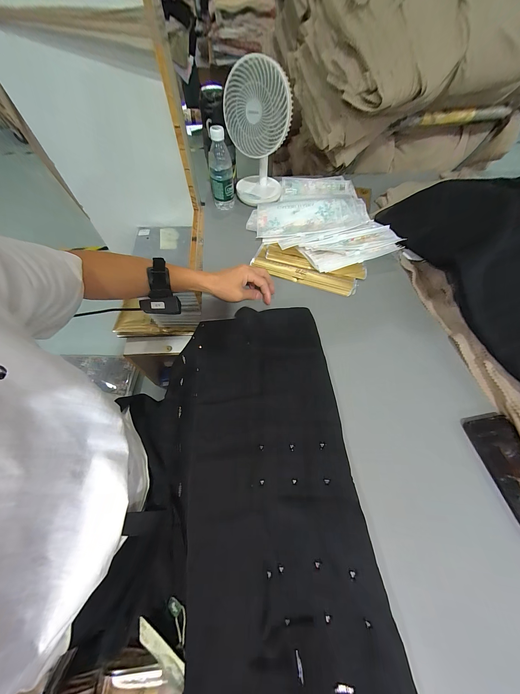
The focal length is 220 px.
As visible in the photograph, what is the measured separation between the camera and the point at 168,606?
1.042 feet

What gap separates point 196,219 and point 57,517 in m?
0.675

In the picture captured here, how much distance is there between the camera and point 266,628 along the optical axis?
0.853ft

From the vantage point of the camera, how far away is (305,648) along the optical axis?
0.255 meters

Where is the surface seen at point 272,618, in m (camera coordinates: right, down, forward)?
(0.015, 0.319, 0.265)

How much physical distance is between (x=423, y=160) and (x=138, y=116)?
0.905 metres

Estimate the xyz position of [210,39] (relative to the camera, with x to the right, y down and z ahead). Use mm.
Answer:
(-345, -2137, 1564)

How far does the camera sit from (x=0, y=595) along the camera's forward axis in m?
0.199

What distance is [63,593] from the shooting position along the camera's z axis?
0.262 meters

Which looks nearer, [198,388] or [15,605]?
[15,605]

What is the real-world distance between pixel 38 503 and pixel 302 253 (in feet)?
1.996

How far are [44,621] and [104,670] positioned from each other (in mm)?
655

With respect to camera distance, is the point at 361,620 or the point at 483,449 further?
the point at 483,449

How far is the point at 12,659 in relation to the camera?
21.4 centimetres

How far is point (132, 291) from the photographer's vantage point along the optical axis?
40.8cm

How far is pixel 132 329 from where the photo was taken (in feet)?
2.739

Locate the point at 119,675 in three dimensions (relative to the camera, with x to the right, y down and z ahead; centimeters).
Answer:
(-35.6, 83.4, 57.1)

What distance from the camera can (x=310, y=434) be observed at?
0.359 metres

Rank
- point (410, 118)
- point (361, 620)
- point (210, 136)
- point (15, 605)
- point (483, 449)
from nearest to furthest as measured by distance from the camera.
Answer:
point (15, 605), point (361, 620), point (483, 449), point (210, 136), point (410, 118)

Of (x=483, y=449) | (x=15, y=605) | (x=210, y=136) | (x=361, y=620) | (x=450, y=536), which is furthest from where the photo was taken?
(x=210, y=136)

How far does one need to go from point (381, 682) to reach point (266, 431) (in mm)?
282

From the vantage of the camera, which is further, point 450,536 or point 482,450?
point 482,450

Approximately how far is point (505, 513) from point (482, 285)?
0.381 m
